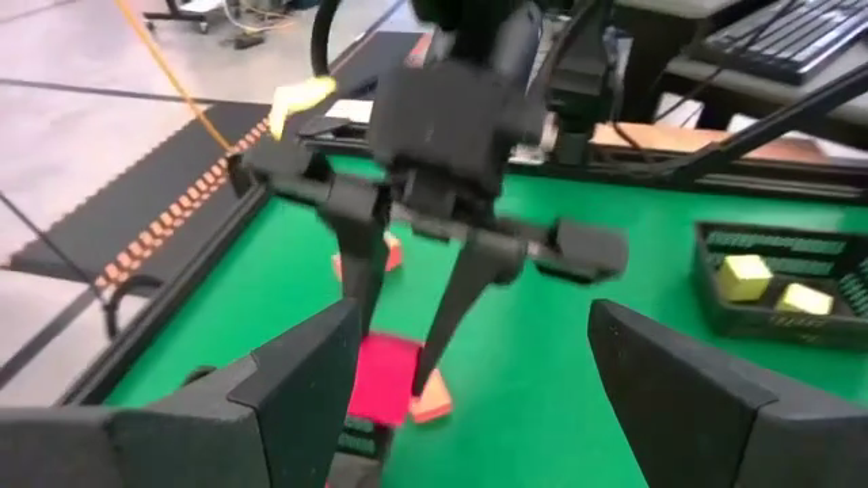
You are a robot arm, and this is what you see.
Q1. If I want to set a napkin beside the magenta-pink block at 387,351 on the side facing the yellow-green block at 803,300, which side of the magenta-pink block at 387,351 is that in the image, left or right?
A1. right

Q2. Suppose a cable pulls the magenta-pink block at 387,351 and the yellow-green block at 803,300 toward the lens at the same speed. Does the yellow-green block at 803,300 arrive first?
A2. no

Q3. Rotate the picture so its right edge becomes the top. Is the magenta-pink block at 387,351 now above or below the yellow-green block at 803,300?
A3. below

